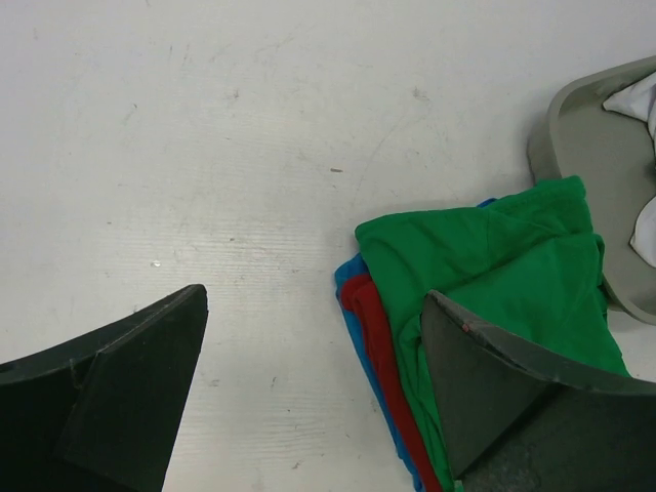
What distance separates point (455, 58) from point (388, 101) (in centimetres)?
9.9

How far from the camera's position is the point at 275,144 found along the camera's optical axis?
0.398m

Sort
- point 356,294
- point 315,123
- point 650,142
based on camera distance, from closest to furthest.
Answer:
point 356,294, point 315,123, point 650,142

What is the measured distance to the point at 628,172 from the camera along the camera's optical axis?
1.528ft

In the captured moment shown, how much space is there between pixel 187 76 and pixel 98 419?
1.260ft

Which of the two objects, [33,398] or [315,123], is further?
[315,123]

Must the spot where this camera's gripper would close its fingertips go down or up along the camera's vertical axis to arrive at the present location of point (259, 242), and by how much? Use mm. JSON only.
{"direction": "up", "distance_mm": 25}

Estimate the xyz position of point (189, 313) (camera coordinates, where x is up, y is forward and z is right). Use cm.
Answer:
(-2.0, 13.1, -4.5)

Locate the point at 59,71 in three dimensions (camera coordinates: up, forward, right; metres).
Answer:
(0.168, 0.373, -0.249)

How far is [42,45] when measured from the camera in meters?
0.373

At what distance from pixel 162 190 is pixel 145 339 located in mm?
304

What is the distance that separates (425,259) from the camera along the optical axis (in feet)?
1.091

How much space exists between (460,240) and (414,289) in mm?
56

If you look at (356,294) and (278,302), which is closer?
(356,294)

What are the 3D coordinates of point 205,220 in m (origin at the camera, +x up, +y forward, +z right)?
(0.028, 0.376, -0.112)

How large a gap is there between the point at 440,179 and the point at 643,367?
30.1cm

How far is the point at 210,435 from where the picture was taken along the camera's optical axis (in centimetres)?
35.1

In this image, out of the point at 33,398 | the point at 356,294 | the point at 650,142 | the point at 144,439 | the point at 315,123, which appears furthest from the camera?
the point at 650,142

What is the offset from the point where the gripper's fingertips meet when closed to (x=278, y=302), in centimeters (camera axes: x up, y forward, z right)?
(-3.2, 22.8, -3.9)

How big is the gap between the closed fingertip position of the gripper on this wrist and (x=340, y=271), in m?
0.233

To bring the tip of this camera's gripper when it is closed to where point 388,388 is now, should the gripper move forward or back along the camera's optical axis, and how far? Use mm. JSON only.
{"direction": "forward", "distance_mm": 187}

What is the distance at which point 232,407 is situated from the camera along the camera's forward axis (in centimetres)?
35.7

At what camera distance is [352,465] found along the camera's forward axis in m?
0.367

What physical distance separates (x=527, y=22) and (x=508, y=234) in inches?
11.87

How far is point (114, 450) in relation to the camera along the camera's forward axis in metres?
0.086

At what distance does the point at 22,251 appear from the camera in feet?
1.136

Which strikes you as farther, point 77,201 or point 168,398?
point 77,201
